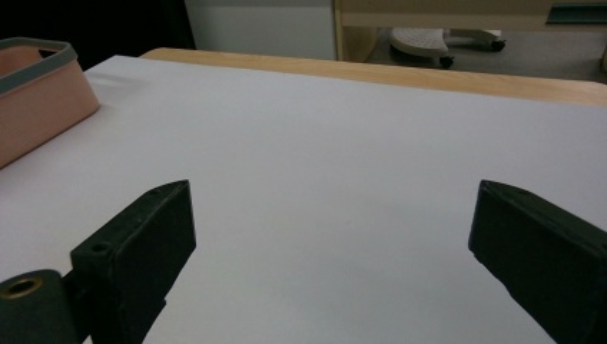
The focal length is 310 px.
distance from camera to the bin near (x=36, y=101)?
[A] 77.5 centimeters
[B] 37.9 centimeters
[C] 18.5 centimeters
[B] 37.9 centimeters
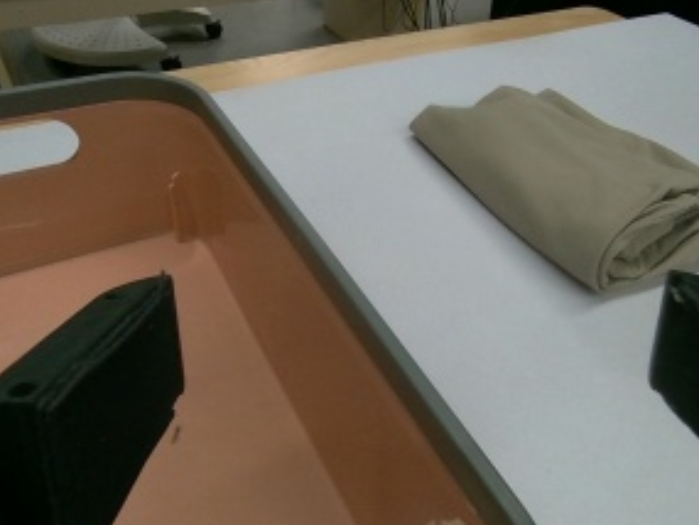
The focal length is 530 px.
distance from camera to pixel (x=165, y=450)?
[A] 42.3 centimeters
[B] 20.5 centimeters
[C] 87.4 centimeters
[B] 20.5 centimeters
